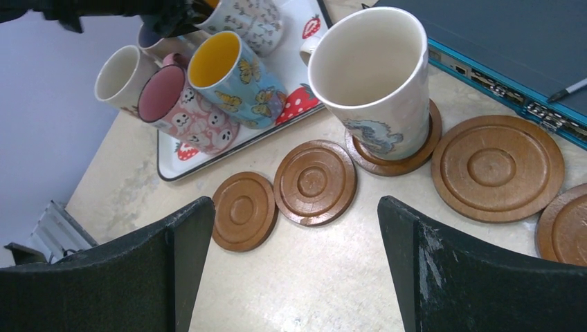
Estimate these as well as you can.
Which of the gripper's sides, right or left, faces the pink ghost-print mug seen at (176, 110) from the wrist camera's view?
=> Left
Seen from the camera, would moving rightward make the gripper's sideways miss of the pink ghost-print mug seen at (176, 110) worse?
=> Yes
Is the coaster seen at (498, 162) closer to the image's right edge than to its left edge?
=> Yes
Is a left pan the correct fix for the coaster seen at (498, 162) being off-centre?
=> No
